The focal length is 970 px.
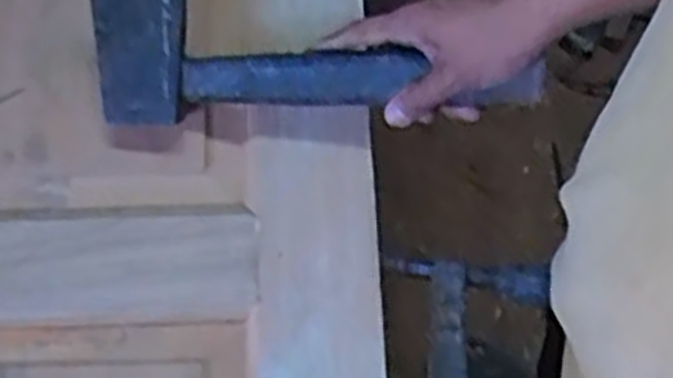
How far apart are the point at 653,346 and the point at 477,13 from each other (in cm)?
34.5

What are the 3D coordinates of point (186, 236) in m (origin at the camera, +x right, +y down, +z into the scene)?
(-0.113, 0.036, 0.733)

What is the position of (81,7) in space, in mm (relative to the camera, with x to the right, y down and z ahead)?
(-210, -150, 796)

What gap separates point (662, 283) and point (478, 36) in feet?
1.143

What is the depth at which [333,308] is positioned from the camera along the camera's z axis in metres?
0.707

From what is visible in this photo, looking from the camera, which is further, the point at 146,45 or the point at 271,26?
the point at 271,26

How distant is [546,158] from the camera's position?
64.13 inches

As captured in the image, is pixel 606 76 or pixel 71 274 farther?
pixel 606 76

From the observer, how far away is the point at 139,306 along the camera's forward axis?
72.0 centimetres

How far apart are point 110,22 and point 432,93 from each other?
24.7 cm

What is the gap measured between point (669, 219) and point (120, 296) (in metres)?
0.477

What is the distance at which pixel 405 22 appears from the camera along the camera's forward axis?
26.96 inches

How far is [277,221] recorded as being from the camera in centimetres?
73.6

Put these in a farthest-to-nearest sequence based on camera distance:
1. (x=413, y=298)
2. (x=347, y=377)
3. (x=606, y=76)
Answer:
1. (x=606, y=76)
2. (x=413, y=298)
3. (x=347, y=377)

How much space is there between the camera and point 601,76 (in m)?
1.626

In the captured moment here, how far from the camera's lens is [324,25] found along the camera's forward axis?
2.593ft

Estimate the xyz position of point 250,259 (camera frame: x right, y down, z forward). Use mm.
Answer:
(-64, 53, 726)

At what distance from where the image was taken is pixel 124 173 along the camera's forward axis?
2.494 ft

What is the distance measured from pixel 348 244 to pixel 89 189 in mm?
208

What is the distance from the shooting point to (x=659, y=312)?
0.355 metres

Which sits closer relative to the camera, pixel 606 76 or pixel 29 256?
pixel 29 256

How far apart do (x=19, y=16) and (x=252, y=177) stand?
0.236 meters

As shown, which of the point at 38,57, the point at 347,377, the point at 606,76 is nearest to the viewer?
the point at 347,377
